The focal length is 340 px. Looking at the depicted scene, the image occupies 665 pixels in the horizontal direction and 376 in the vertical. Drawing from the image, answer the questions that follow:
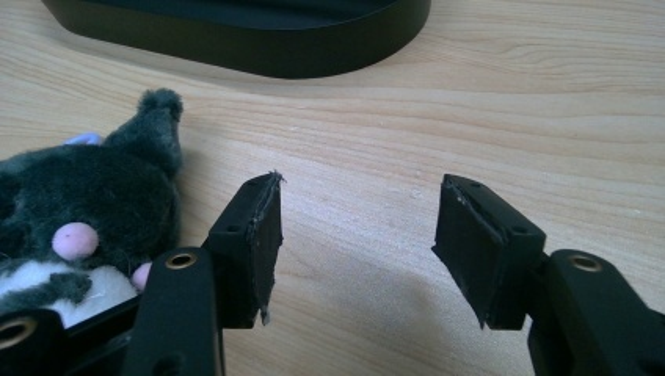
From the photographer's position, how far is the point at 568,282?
6.0cm

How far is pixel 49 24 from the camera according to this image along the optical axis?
0.248m

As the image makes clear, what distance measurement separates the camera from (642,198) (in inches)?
5.19

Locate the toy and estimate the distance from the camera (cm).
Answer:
[87, 227], 9.7 cm

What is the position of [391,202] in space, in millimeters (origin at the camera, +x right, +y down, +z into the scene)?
(25, 6, 141)

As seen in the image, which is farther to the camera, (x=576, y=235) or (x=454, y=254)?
(x=576, y=235)

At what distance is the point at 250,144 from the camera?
0.544 ft

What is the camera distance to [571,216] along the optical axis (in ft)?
0.427

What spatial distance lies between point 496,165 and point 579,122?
4.8 centimetres

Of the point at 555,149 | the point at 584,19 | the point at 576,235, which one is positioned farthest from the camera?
the point at 584,19

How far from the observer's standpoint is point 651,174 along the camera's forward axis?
0.137 metres

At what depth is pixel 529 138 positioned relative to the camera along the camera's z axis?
0.152 m

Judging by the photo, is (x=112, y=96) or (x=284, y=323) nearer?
(x=284, y=323)

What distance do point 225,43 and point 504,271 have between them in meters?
0.176

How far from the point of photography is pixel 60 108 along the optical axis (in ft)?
0.639

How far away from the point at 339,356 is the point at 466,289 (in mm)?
51

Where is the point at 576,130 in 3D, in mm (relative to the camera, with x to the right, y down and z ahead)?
(110, -26, 152)

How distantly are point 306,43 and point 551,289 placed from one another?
14.9 centimetres
